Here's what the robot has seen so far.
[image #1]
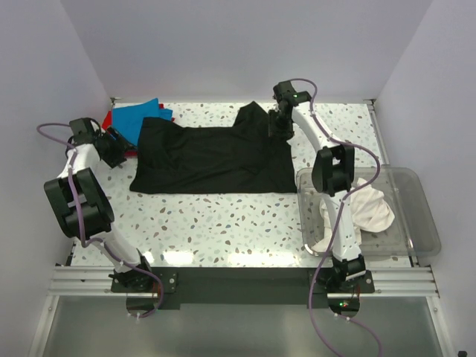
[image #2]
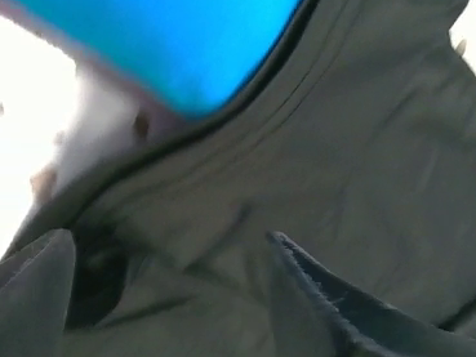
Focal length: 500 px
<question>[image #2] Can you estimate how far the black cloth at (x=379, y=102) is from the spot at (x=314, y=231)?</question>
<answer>Best guess: 9.2 cm.</answer>
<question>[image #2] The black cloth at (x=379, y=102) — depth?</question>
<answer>Roughly 32.8 cm.</answer>
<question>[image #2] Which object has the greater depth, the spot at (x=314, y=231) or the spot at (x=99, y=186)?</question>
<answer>The spot at (x=314, y=231) is deeper.</answer>
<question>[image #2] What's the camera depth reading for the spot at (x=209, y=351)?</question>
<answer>Roughly 30.2 cm.</answer>
